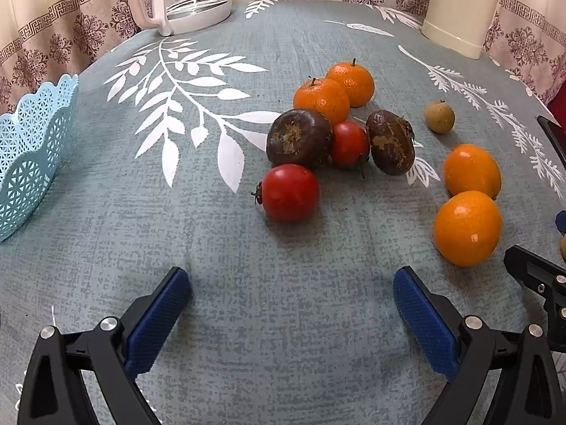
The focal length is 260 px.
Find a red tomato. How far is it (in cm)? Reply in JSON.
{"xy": [290, 192], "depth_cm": 11.7}
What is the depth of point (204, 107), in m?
0.195
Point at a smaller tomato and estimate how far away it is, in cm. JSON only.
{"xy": [349, 144], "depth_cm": 13.9}
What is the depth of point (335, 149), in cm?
14.3
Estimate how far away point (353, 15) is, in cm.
36.5
